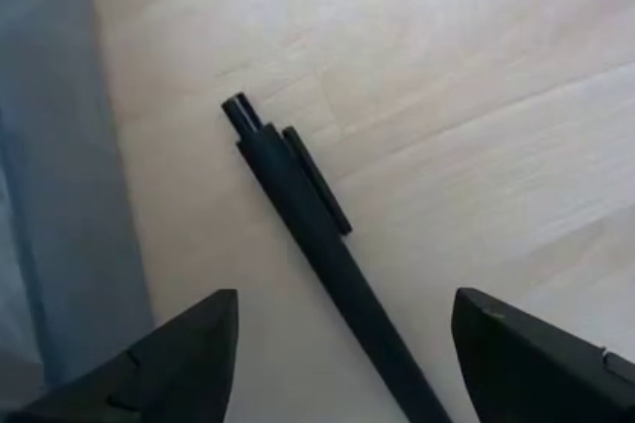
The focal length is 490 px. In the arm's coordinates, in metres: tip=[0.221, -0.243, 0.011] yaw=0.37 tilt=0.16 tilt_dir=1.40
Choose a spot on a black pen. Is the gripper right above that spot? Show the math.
Black pen: pixel (331, 267)
Where the gripper would land: (321, 277)
Error right in the picture ≈ 0.003 m
Error up in the picture ≈ 0.003 m
Picture right, in the arm's axes = (cos(yaw), sin(yaw)) = (cos(0.37), sin(0.37)) = (0.932, 0.362)
Picture up, in the arm's axes = (-sin(yaw), cos(yaw)) = (-0.362, 0.932)
Move = error right × picture right + error up × picture up = 0.003 × (0.932, 0.362) + 0.003 × (-0.362, 0.932) = (0.002, 0.004) m
Target = tip + move = (0.221, -0.243) + (0.002, 0.004) = (0.223, -0.239) m
Length of the move = √(0.002² + 0.004²) = 0.004 m
Lined up (within 0.02 m)? 0.004 < 0.02, so yes
